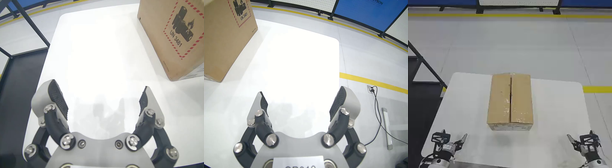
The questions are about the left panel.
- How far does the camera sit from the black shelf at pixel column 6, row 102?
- about 0.51 m
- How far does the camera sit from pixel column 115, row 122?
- about 0.21 m
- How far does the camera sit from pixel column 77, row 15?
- about 0.40 m
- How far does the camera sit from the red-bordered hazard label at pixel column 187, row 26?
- about 0.15 m
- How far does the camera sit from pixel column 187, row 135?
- about 0.18 m
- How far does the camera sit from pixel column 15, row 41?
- about 1.28 m
